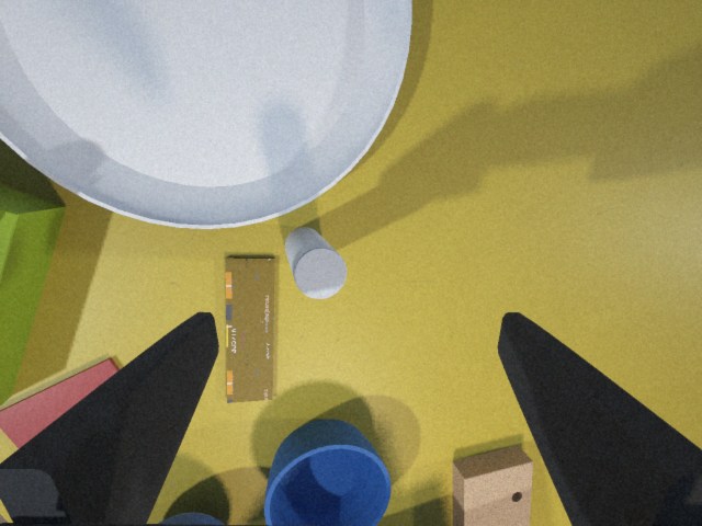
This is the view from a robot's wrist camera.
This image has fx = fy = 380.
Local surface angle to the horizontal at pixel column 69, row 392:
0 deg
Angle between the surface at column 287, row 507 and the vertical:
12 deg
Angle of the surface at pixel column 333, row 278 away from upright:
90 deg
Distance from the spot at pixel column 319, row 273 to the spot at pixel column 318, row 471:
18 cm
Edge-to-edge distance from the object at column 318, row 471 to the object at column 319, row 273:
11 cm
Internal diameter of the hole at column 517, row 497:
1 cm
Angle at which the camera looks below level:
72 deg
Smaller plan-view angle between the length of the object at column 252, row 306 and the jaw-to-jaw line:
86 deg
